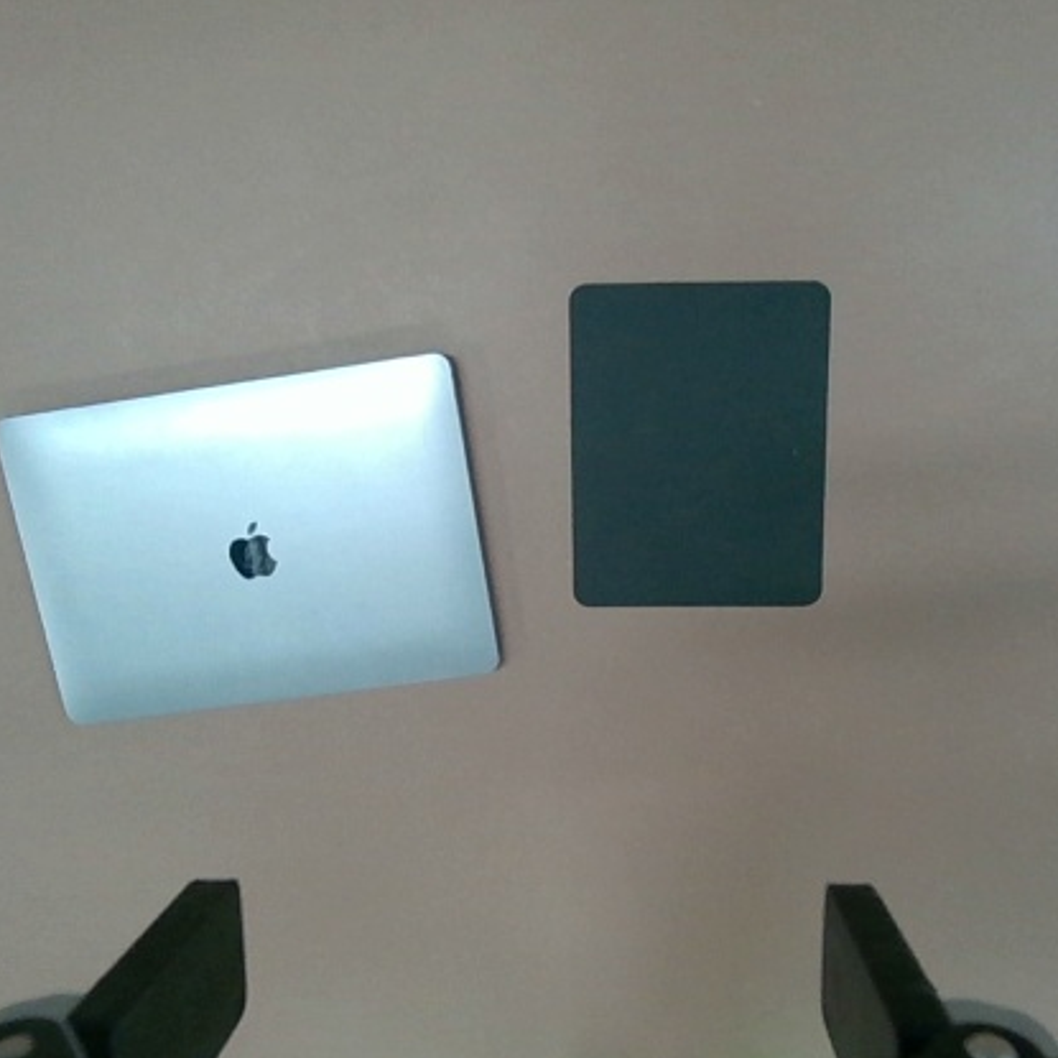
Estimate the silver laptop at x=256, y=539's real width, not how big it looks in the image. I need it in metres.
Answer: 0.213 metres
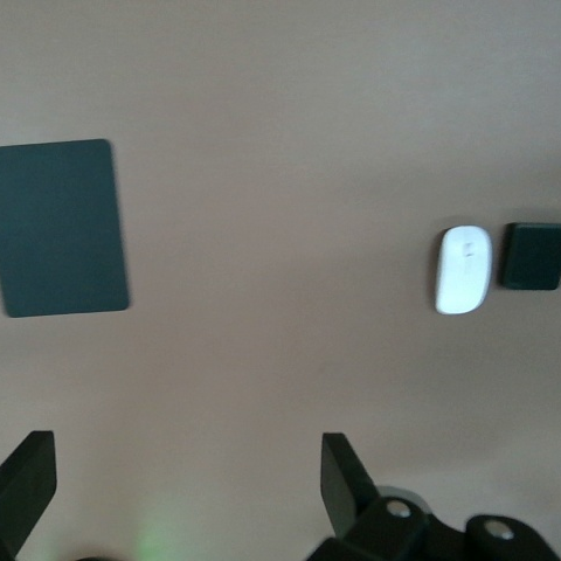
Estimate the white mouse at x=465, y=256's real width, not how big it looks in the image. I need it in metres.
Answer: 0.064 metres
